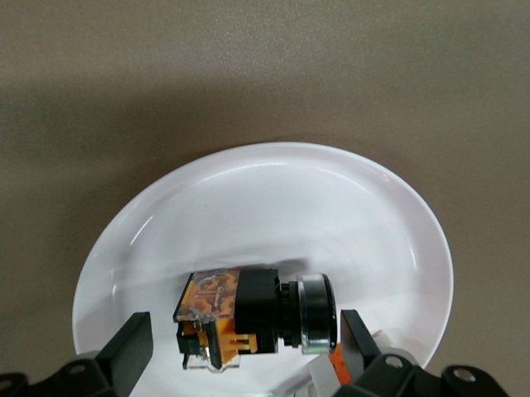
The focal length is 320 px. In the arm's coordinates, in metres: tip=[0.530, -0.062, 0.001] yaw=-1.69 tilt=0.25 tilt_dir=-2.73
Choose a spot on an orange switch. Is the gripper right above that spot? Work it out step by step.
Orange switch: at (248, 315)
Where the gripper would land: (244, 306)
Error right in the image ≈ -0.001 m
Error up in the image ≈ 0.022 m (measured in the arm's xy plane; from this camera angle, the point appears below the landing spot)
Image right, in the arm's axes = (cos(yaw), sin(yaw)) = (cos(-1.69), sin(-1.69)) = (-0.119, -0.993)
Image up, in the arm's axes = (-sin(yaw), cos(yaw)) = (0.993, -0.119)
Move = error right × image right + error up × image up = -0.001 × (-0.119, -0.993) + 0.022 × (0.993, -0.119) = (0.022, -0.002) m
New position = tip + move = (0.530, -0.062) + (0.022, -0.002) = (0.552, -0.064) m
Length of the move = √(0.022² + (-0.002)²) = 0.022 m
Lined up (within 0.02 m)? 0.022 ≥ 0.02, so no
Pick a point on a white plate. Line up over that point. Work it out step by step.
White plate: at (273, 208)
Where the gripper would land: (244, 306)
Error right in the image ≈ 0.015 m
Error up in the image ≈ 0.056 m
Image right, in the arm's axes = (cos(yaw), sin(yaw)) = (cos(-1.69), sin(-1.69)) = (-0.119, -0.993)
Image up, in the arm's axes = (-sin(yaw), cos(yaw)) = (0.993, -0.119)
Move = error right × image right + error up × image up = 0.015 × (-0.119, -0.993) + 0.056 × (0.993, -0.119) = (0.054, -0.022) m
New position = tip + move = (0.530, -0.062) + (0.054, -0.022) = (0.584, -0.084) m
Length of the move = √(0.054² + (-0.022)²) = 0.058 m
Already lined up (within 0.02 m)? 0.058 ≥ 0.02, so no
